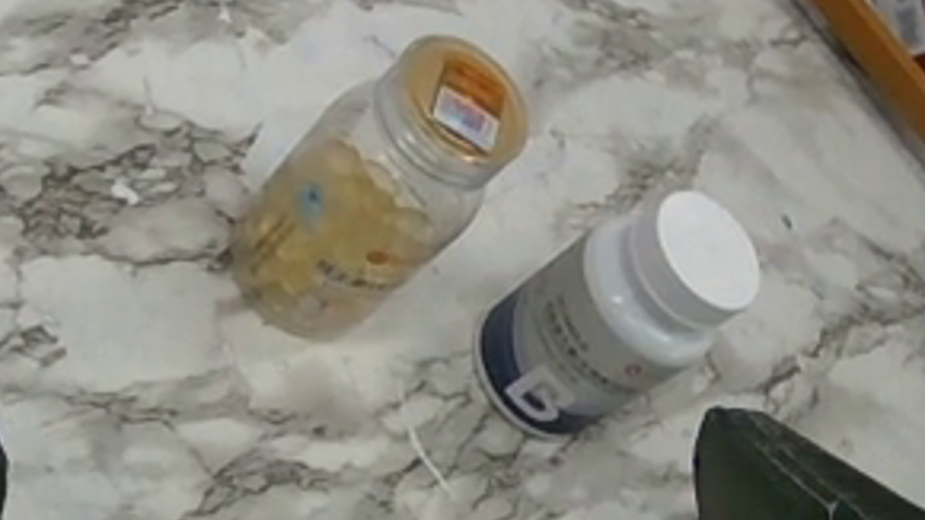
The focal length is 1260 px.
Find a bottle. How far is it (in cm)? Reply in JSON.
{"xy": [629, 307], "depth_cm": 35.6}
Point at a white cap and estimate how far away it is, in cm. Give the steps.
Location: (693, 253)
Endpoints: (640, 208), (739, 307)
Apparent span = sqrt((739 - 640)^2 + (307 - 208)^2) = 140 px
Real span: about 3.9 cm
Depth = focal length * real span / apparent span = 1260 * 3.9 / 140 = 35.1 cm
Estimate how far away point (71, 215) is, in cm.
35.5
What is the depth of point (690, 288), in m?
0.34
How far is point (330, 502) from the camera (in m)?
0.35
